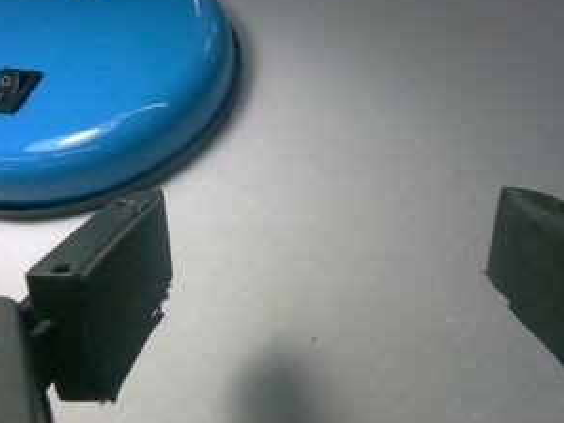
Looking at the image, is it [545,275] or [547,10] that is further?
[547,10]

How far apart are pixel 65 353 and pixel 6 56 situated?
0.143 m

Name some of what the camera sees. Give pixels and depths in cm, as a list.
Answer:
- black rocker switch [6, 90]: 14.9 cm

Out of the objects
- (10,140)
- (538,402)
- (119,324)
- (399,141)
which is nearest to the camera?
(119,324)

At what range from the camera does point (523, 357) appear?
0.382 ft

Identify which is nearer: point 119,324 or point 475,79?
point 119,324

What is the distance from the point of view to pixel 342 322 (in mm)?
125

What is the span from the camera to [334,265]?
13.5 centimetres

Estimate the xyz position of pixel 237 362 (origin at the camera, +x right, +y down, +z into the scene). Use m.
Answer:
(-0.013, 0.044, 0.120)

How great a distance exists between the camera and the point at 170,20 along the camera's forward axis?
0.558 feet

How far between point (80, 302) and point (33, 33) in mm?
149

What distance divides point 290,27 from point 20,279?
0.520 feet

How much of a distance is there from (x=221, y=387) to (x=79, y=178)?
0.084m

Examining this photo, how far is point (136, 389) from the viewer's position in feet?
0.386

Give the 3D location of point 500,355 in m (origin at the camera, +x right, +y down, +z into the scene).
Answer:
(0.064, 0.042, 0.117)

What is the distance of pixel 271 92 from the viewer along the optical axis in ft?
0.591

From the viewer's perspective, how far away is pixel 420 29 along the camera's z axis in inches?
7.88

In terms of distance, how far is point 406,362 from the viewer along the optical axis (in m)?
0.118
